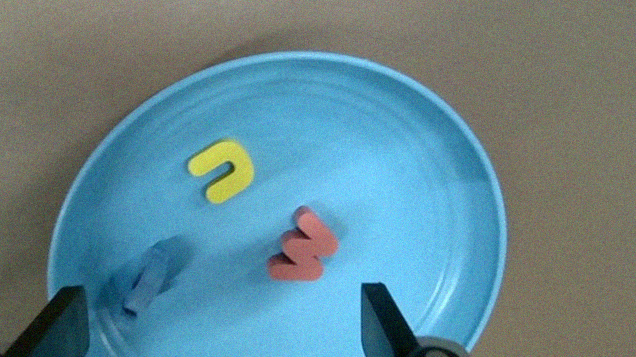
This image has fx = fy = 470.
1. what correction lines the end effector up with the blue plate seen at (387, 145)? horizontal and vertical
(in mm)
right by 69 millimeters, up by 44 millimeters
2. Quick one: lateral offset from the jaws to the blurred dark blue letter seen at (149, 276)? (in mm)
left by 34 millimeters
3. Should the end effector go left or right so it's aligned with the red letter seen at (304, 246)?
right
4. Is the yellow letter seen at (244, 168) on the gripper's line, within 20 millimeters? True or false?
false
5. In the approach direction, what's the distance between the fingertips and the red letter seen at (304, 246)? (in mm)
48 millimeters
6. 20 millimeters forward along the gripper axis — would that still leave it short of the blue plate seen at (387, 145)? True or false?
true
